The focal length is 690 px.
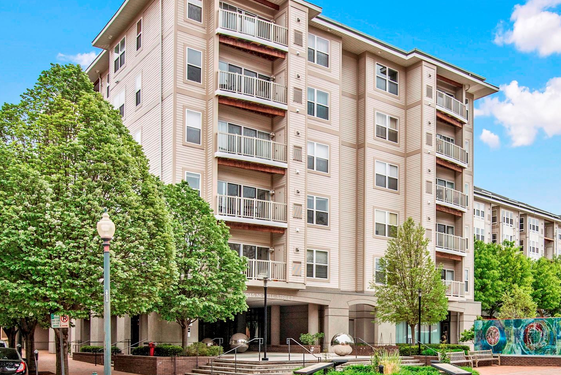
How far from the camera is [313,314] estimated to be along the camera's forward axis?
3674cm

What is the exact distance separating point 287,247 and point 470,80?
19050mm

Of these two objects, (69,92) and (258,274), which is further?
(258,274)

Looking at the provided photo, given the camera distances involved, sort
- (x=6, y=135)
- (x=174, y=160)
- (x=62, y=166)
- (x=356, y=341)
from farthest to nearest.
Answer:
(x=356, y=341)
(x=174, y=160)
(x=6, y=135)
(x=62, y=166)

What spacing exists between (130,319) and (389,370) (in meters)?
19.9

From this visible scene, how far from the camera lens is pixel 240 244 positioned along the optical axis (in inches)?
1360

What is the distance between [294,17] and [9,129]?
16.8m

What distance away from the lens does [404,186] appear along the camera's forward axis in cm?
4179

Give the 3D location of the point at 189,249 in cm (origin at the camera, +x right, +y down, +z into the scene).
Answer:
(-368, 251, 2844)

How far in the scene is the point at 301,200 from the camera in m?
35.5

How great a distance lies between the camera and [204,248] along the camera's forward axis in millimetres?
28598

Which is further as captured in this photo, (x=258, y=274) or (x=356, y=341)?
(x=356, y=341)

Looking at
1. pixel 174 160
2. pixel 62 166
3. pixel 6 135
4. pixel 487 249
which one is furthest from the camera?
pixel 487 249

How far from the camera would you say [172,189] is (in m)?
28.6

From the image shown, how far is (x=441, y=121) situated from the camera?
44000 mm

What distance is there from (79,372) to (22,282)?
11316mm

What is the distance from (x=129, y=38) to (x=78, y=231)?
829 inches

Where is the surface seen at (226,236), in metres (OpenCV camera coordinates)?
(-2.27, 2.05, 29.57)

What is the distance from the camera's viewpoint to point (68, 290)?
65.2 feet

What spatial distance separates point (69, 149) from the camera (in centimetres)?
2105

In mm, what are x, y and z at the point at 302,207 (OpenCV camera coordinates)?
(1143, 1004, 35444)

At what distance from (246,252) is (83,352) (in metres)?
10.9

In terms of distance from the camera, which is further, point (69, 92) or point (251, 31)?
point (251, 31)
